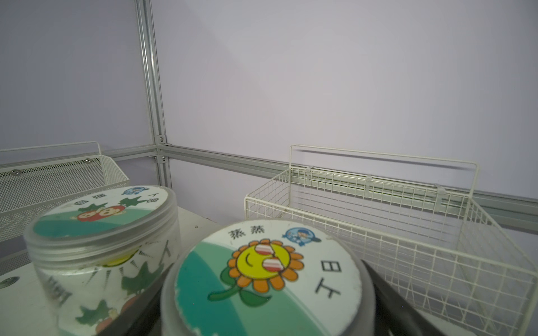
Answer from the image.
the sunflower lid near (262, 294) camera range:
2.4 inches
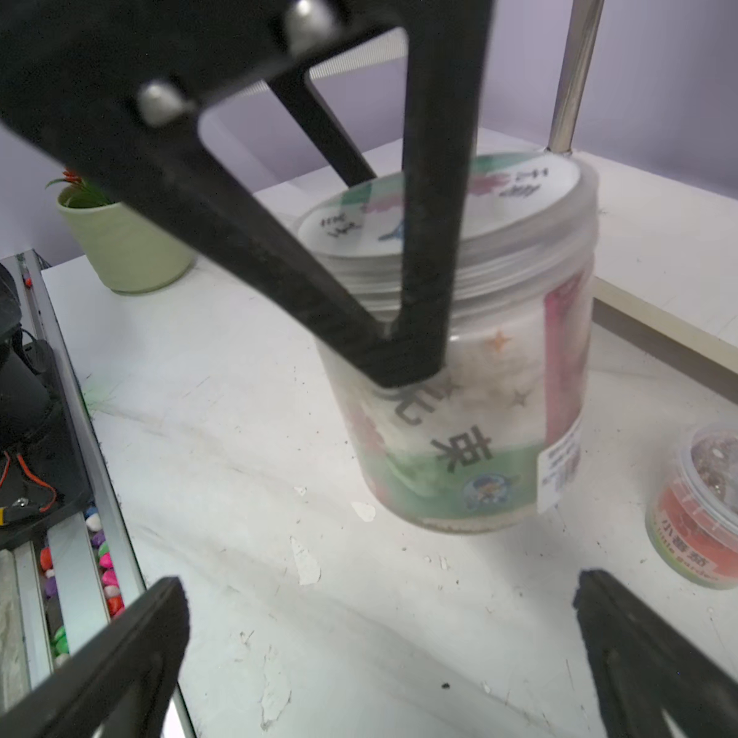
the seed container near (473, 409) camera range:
4.1 inches
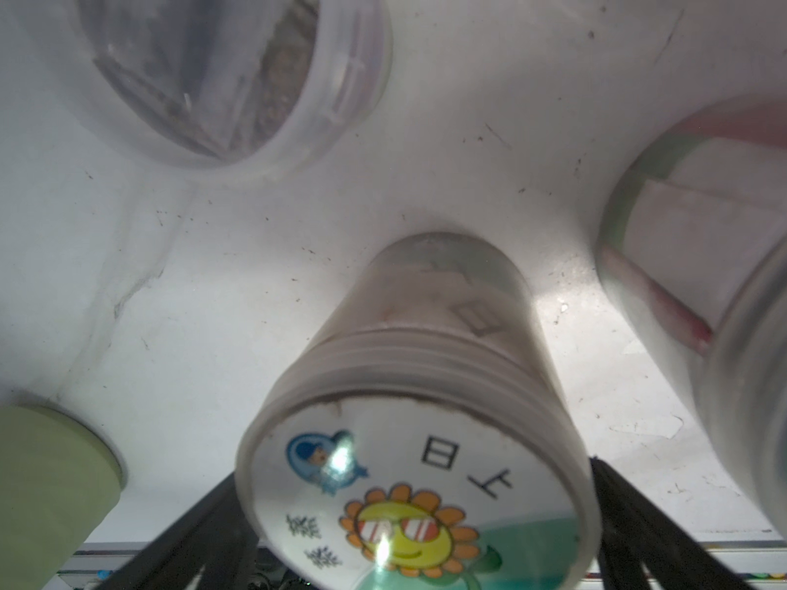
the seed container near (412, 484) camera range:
2.7 inches
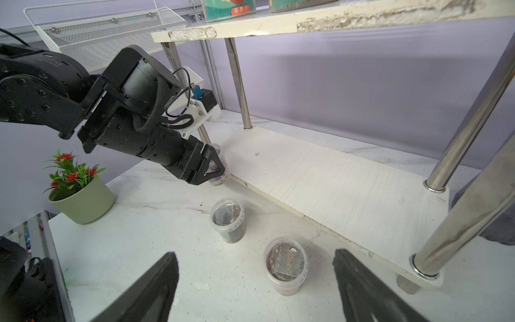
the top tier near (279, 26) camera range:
6.8 inches
